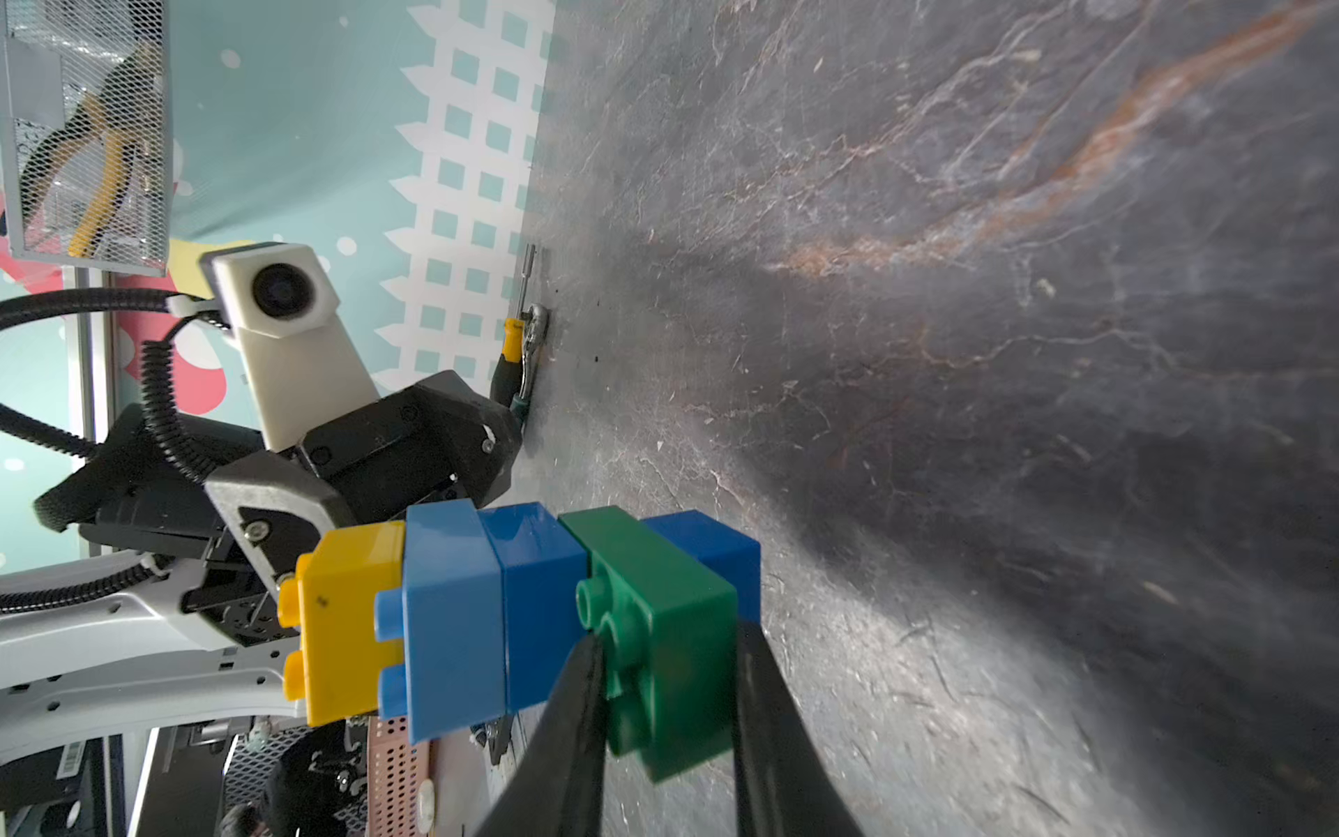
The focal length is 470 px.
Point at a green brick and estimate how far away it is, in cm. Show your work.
Pixel: (657, 605)
Edges: (604, 649), (736, 623)
Size in pixels = √((736 − 604)² + (649 − 623)²) = 135 px
Physical size ≈ 2.4 cm
Depth = focal length × physical size ÷ size in pixels = 470 × 2.4 ÷ 135 = 8.4 cm
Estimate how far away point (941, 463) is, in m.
0.11
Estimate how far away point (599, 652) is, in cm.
8.9
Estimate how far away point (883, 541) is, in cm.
12.6
